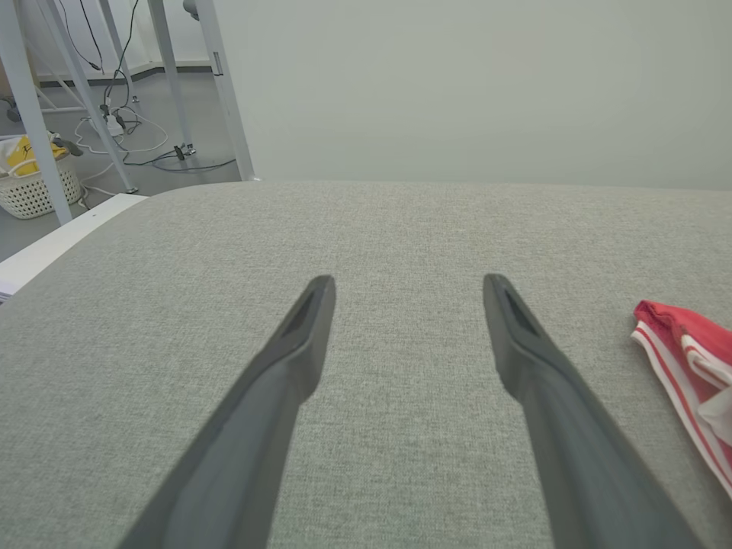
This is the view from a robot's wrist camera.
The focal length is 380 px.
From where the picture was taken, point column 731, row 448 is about 15.6 cm away.
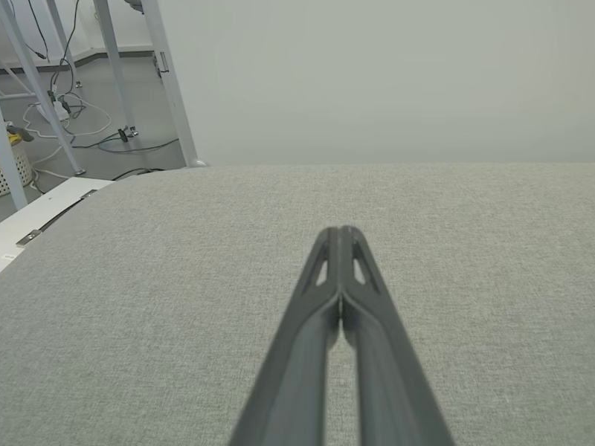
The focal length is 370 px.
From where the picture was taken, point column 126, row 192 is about 46.5 cm away.
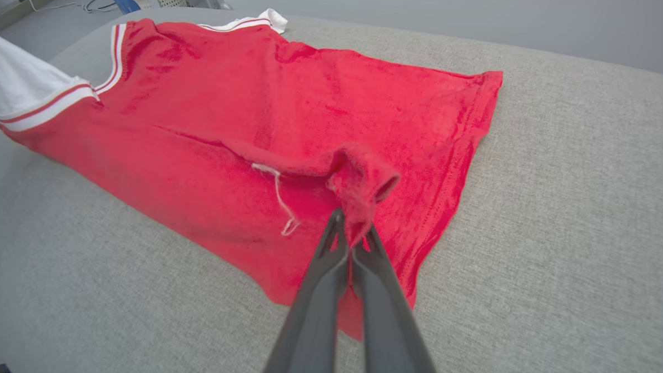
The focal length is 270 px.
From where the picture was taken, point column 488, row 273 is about 15.7 cm away.
